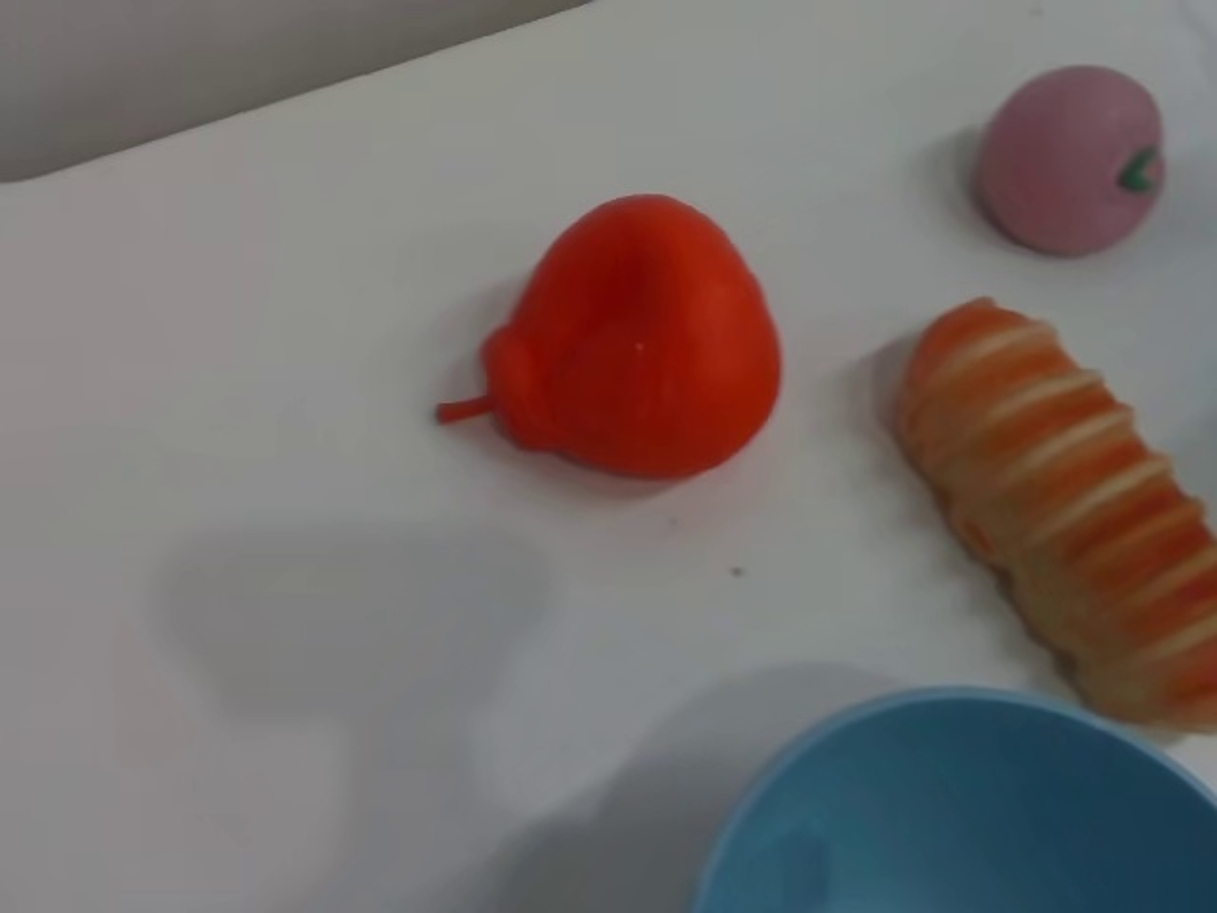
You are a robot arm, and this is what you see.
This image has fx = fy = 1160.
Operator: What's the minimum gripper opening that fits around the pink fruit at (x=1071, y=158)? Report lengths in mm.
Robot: 65 millimeters
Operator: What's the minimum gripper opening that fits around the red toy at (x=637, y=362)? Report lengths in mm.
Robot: 80 millimeters
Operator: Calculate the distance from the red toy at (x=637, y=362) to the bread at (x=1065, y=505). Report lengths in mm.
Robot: 128 millimeters
